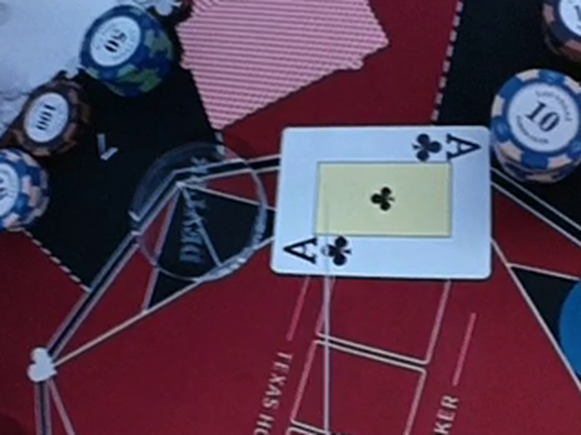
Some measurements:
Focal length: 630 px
(1) what is distance of the surface at (399, 288) to the camera
A rough figure will do.
Solution: 246 mm.
(2) Determine whether the surface at (527, 173) is positioned at a distance of less than 410 mm from the camera. Answer yes or no.
Solution: Yes.
(3) Is the surface at (436, 82) more distant from the camera than 500 mm? Answer yes or no.
Solution: No.
(4) Would the surface at (95, 44) be more than 400 mm from the camera in this shot? Answer yes or no.
Solution: No.
